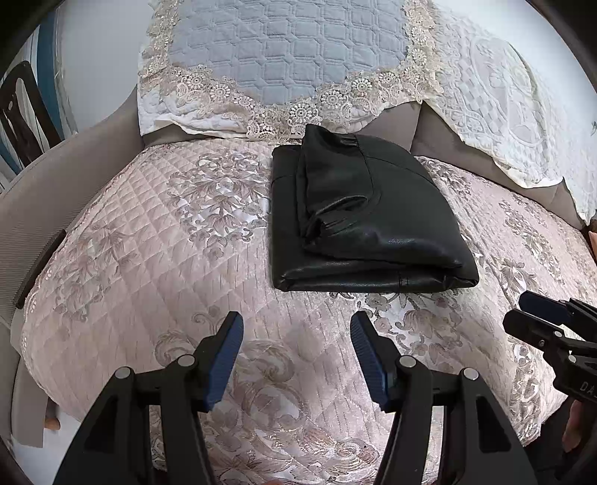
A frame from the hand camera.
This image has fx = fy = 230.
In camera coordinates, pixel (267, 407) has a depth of 13.0 centimetres.
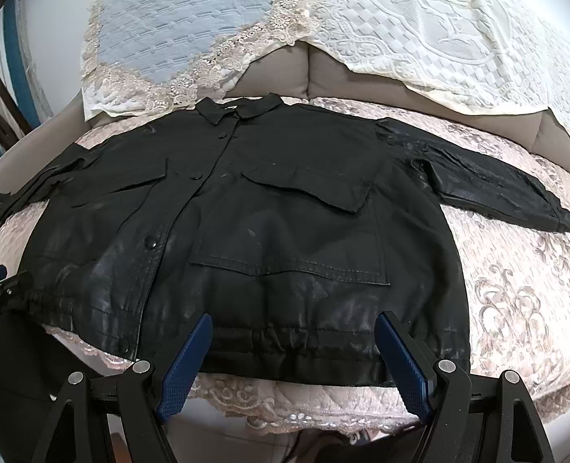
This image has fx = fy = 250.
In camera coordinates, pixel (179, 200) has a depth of 25.9 centimetres.
